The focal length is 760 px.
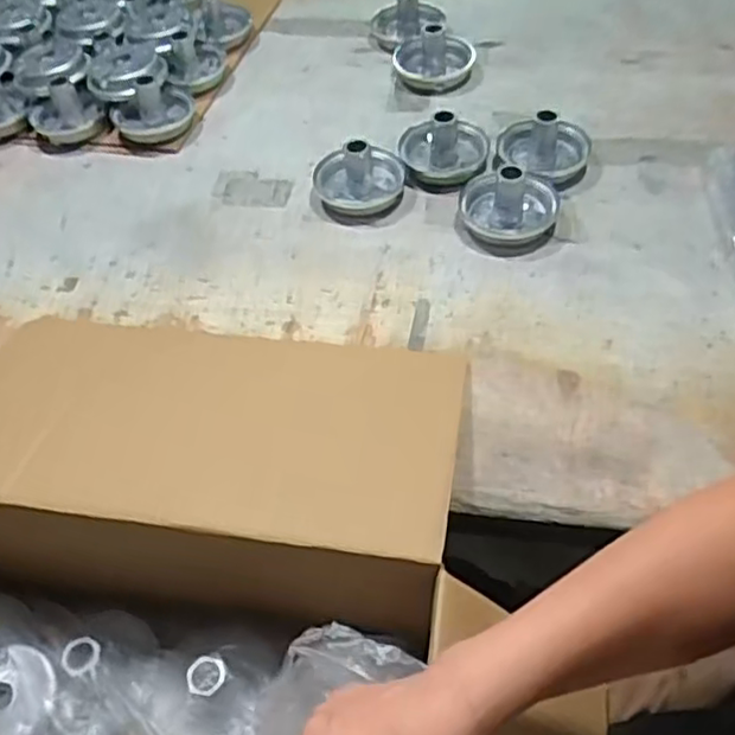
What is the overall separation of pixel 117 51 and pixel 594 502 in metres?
0.802

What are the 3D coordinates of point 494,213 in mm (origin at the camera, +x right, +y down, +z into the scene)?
(126, -152, 748)

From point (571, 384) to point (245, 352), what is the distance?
29.0 cm

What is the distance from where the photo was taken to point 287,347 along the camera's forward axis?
26.93 inches

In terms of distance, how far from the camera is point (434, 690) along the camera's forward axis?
0.391 metres

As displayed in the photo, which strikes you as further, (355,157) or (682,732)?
(355,157)

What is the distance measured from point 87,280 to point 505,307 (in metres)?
0.411

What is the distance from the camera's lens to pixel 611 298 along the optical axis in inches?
27.36

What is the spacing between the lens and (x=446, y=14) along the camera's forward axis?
1.047m

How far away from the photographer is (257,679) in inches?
21.57

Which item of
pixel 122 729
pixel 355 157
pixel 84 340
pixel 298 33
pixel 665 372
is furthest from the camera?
pixel 298 33

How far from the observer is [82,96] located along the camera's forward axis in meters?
0.941

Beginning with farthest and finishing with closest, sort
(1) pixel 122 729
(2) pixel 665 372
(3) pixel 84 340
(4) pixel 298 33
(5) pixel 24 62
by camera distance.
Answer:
(4) pixel 298 33 > (5) pixel 24 62 > (3) pixel 84 340 > (2) pixel 665 372 > (1) pixel 122 729

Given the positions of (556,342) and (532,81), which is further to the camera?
(532,81)

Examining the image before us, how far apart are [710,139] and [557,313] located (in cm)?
32.6

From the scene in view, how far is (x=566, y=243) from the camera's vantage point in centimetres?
74.3

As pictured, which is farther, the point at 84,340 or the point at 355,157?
the point at 355,157

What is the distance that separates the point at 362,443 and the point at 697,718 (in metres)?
0.358

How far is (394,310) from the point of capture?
69.6 cm

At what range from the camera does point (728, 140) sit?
32.79 inches

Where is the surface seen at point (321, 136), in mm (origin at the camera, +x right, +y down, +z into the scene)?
(-54, -273, 897)

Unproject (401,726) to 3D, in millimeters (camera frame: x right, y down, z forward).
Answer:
(17, 180, 380)

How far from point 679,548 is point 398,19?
0.883 m
